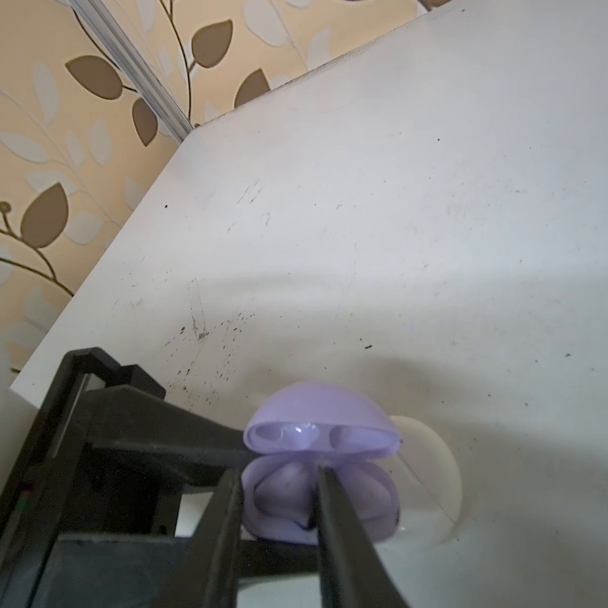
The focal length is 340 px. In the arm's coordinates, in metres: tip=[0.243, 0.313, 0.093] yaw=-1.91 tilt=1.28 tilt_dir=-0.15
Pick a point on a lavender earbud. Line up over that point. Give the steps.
Lavender earbud: pixel (280, 487)
Spot straight below the gripper: (296, 502)
Gap right in the picture: about -0.004 m
Gap up in the picture: about 0.004 m
Picture right, in the arm's axes = (cos(yaw), sin(yaw)) = (cos(-1.91), sin(-1.91)) = (-0.333, -0.943)
Picture up, in the arm's axes = (-sin(yaw), cos(yaw)) = (0.943, -0.333)
Move = gap right * picture right + gap up * picture up = -0.004 * (-0.333, -0.943) + 0.004 * (0.943, -0.333) = (0.005, 0.002) m
Target = tip + move = (0.243, 0.313) + (0.005, 0.002) = (0.248, 0.315) m
Length of the move = sqrt(0.005^2 + 0.002^2) = 0.005 m
Lined up before moving (within 0.02 m)? 0.005 < 0.02, so yes
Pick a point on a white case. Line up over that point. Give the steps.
White case: pixel (432, 475)
Spot straight below the gripper: (296, 502)
Gap right in the picture: about 0.029 m
Gap up in the picture: about 0.024 m
Picture right, in the arm's axes = (cos(yaw), sin(yaw)) = (cos(-1.91), sin(-1.91)) = (-0.333, -0.943)
Picture up, in the arm's axes = (-sin(yaw), cos(yaw)) = (0.943, -0.333)
Move = gap right * picture right + gap up * picture up = 0.029 * (-0.333, -0.943) + 0.024 * (0.943, -0.333) = (0.013, -0.035) m
Target = tip + move = (0.243, 0.313) + (0.013, -0.035) = (0.256, 0.278) m
Length of the move = sqrt(0.013^2 + (-0.035)^2) = 0.037 m
Lined up before moving (within 0.02 m)? 0.037 >= 0.02, so no
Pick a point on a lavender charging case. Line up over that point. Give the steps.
Lavender charging case: pixel (364, 500)
Spot straight below the gripper: (296, 502)
Gap right in the picture: about 0.018 m
Gap up in the picture: about 0.001 m
Picture right, in the arm's axes = (cos(yaw), sin(yaw)) = (cos(-1.91), sin(-1.91)) = (-0.333, -0.943)
Picture up, in the arm's axes = (-sin(yaw), cos(yaw)) = (0.943, -0.333)
Move = gap right * picture right + gap up * picture up = 0.018 * (-0.333, -0.943) + 0.001 * (0.943, -0.333) = (-0.005, -0.017) m
Target = tip + move = (0.243, 0.313) + (-0.005, -0.017) = (0.238, 0.296) m
Length of the move = sqrt((-0.005)^2 + (-0.017)^2) = 0.018 m
Lined up before moving (within 0.02 m)? 0.018 < 0.02, so yes
